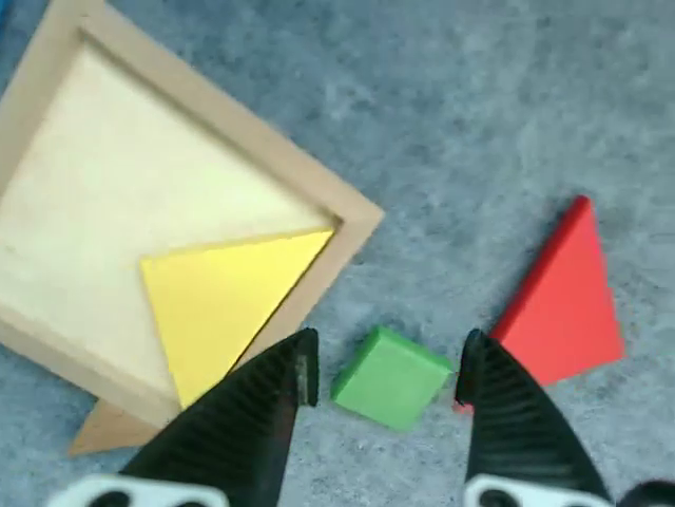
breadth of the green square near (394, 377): 3.5 cm.
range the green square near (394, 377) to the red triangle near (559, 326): 6.4 cm.
